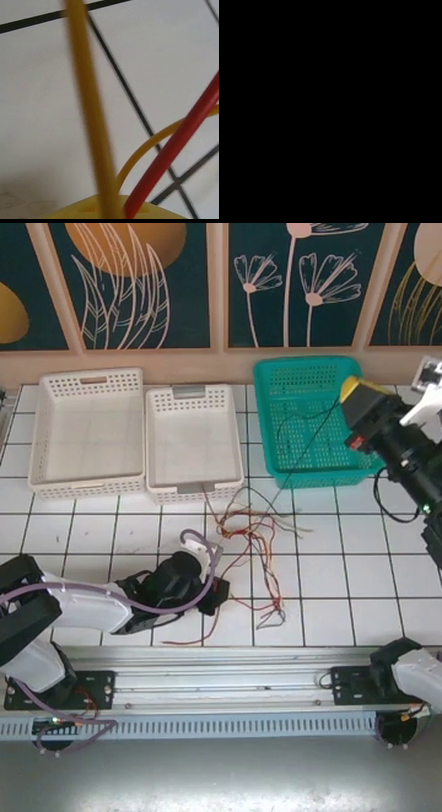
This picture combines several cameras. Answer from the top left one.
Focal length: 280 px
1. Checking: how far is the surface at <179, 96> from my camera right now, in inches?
6.3in
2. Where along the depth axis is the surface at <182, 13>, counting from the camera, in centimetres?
18.0cm
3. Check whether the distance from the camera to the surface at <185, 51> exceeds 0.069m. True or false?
true
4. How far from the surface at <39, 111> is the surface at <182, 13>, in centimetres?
11.7cm
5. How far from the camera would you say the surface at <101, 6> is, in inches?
5.9in
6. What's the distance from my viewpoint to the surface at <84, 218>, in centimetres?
7.5cm
